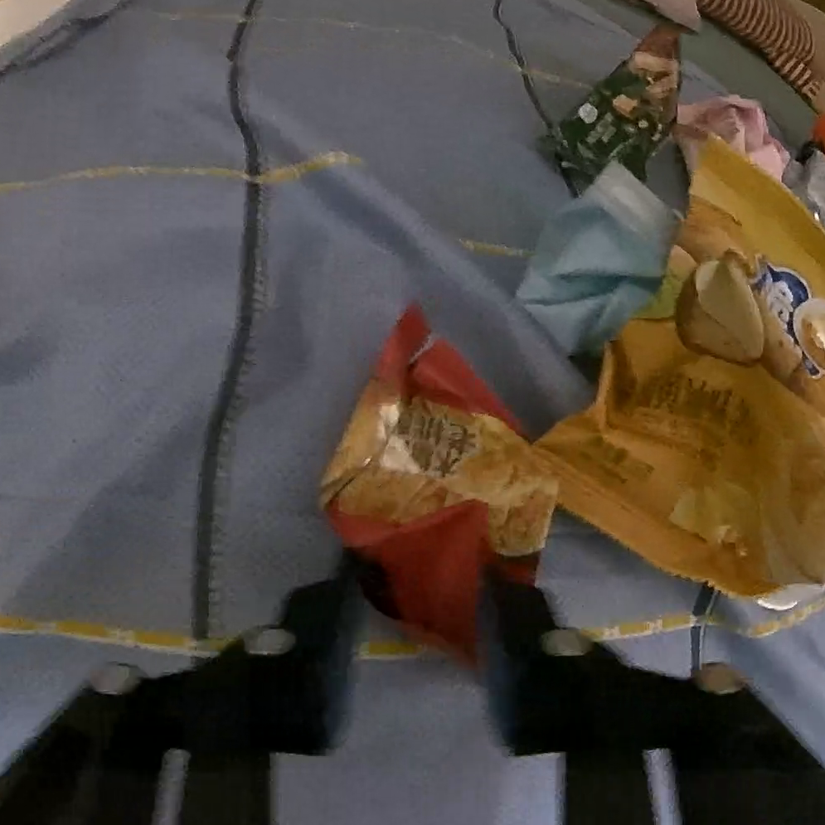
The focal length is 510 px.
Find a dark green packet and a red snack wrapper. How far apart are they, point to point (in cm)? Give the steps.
Dark green packet: at (626, 117), depth ≈ 22.4 cm
Red snack wrapper: at (433, 483), depth ≈ 11.0 cm
Gap across the image ≈ 21.1 cm
Depth gap = 22.4 - 11.0 = 11.4 cm
Total distance = √(gap across the image² + depth gap²) = √(21.1² + 11.4²) = 24.0 cm
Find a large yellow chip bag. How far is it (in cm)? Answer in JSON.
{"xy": [732, 450], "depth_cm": 12.1}
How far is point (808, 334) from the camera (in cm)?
11.8
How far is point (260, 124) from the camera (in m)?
0.169
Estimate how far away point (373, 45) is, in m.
0.216
